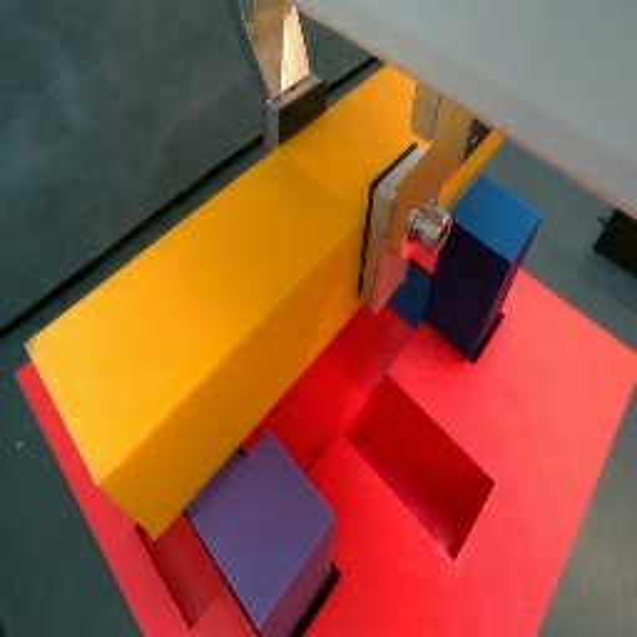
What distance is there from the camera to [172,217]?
33.0 cm

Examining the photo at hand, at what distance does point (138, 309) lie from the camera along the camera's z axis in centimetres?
9.7

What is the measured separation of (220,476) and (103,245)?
239mm

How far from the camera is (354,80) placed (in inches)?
17.09

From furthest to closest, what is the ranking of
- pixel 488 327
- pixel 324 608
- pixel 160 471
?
1. pixel 488 327
2. pixel 324 608
3. pixel 160 471

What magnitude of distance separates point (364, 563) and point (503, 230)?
0.387 ft

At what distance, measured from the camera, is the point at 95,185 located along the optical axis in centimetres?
29.6

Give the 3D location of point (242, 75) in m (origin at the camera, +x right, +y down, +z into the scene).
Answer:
(-0.063, -0.170, 0.358)

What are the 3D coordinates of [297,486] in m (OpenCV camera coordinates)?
(-0.004, 0.037, 0.116)

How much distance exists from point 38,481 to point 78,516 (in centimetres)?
3.3

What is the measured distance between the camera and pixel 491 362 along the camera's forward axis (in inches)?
7.81

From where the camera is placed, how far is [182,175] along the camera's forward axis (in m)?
0.333

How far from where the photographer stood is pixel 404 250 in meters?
0.111

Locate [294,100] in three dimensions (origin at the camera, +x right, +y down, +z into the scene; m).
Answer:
(-0.005, -0.054, 0.126)

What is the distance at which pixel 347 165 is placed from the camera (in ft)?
0.409

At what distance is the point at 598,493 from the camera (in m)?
0.220

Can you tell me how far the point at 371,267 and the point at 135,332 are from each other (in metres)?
0.068

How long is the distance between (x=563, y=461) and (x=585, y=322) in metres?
0.069

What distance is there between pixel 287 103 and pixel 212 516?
98 mm

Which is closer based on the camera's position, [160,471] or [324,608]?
[160,471]

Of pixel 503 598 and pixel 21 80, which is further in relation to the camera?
pixel 21 80

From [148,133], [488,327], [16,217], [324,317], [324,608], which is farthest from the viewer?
[148,133]

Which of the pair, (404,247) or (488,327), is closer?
(404,247)
